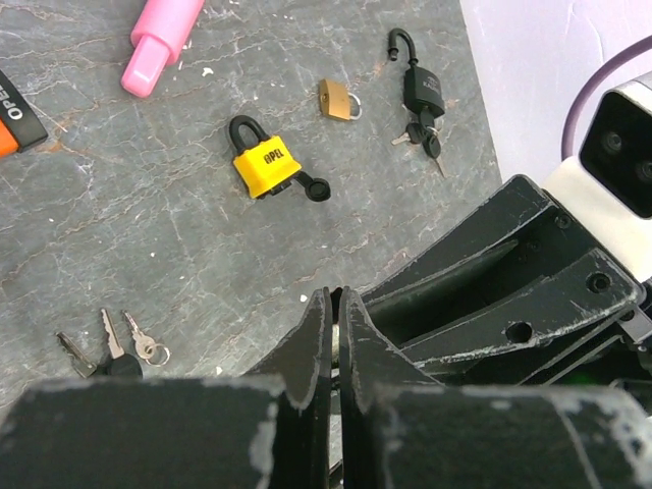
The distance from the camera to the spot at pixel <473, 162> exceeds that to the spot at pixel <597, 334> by 18.7 inches.
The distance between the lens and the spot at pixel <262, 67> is 15.5 inches.
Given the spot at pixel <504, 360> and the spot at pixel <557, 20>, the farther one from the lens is the spot at pixel <557, 20>.
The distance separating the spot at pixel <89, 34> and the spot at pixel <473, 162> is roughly 20.2 inches.
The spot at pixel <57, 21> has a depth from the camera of 11.2 inches.
